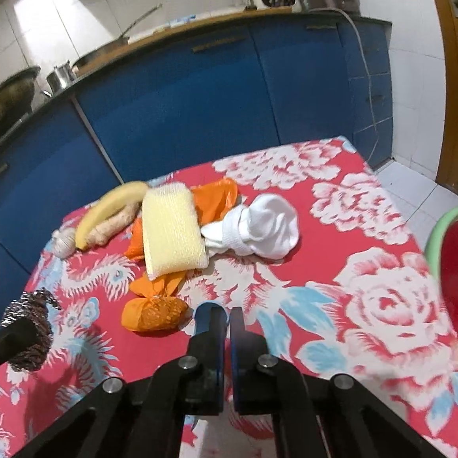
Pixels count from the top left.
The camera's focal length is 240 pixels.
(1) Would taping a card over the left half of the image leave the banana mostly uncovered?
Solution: no
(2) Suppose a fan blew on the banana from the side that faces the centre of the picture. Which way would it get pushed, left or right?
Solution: left
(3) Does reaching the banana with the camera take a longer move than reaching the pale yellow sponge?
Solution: yes
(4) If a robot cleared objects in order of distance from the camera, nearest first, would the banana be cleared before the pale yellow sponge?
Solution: no
